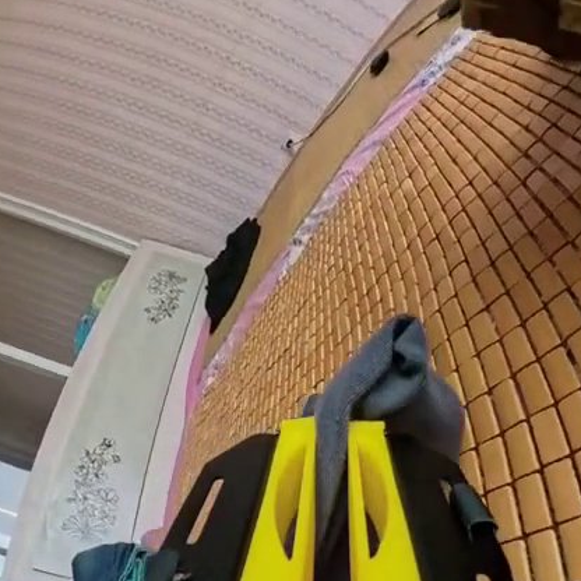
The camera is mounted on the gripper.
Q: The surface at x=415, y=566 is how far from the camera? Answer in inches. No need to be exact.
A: Depth: 2 inches.
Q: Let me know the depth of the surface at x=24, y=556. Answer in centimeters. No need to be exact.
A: About 101 centimeters from the camera.
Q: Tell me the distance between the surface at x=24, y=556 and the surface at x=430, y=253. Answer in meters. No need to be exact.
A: approx 1.59 meters
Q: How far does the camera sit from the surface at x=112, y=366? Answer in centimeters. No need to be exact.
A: The depth is 175 centimeters.
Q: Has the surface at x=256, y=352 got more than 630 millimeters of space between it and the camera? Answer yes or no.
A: yes
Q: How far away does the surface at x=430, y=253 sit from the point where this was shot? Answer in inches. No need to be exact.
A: 19 inches, roughly.
